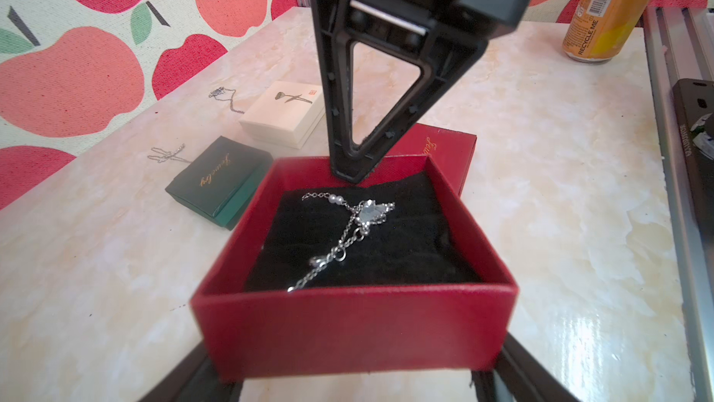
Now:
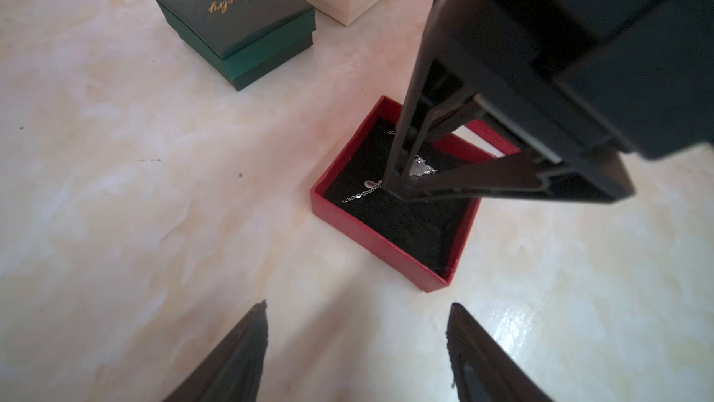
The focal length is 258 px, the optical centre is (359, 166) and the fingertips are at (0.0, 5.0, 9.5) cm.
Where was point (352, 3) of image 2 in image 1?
[296, 136]
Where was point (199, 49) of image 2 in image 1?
[199, 213]
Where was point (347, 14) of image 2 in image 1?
[296, 143]
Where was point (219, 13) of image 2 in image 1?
[207, 184]
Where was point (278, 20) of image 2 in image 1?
[246, 173]
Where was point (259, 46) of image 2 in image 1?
[237, 196]
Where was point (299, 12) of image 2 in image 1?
[259, 161]
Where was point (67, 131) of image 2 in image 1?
[120, 306]
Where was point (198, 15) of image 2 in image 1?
[194, 191]
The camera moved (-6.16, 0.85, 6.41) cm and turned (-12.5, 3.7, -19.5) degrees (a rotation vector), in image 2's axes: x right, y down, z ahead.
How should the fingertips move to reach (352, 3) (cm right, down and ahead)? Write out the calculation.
Same point in image 1: (296, 136)
Lens distortion: small
With the camera's turn undone = (296, 136) rotated by (12.5, -3.7, 19.5) degrees = (299, 52)
Parallax in x = 299 - 352 = -53 px
Pixels from centre = 299 - 359 = -60 px
Depth = (focal length × move right - pixels from centre × move ahead) / parallax = (258 × (-6.16) - (-60) × 6.41) / (-53) = (-1589.28 - (-384.6)) / (-53) = -1204.68 / (-53) = 22.7 cm
Right of the camera ≈ -0.6 cm
Down from the camera ≈ -13.5 cm
Offset = (right, down, depth) - fingertips = (-0.6, -13.5, 22.7) - (0.0, 5.0, 9.5) = (-0.6, -18.5, 13.2) cm
If I closed now, would that point be between the fingertips? no
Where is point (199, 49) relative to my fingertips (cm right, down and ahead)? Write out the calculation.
Same point in image 1: (199, 213)
Lens distortion: small, but non-square pixels can throw off triangulation
Estimated depth ≈ 19.2 cm
Right of the camera ≈ -11.9 cm
Down from the camera ≈ -8.2 cm
Offset = (right, down, depth) - fingertips = (-11.9, -8.2, 19.2) - (0.0, 5.0, 9.5) = (-11.9, -13.2, 9.7) cm
If I closed now, would that point be between the fingertips? no
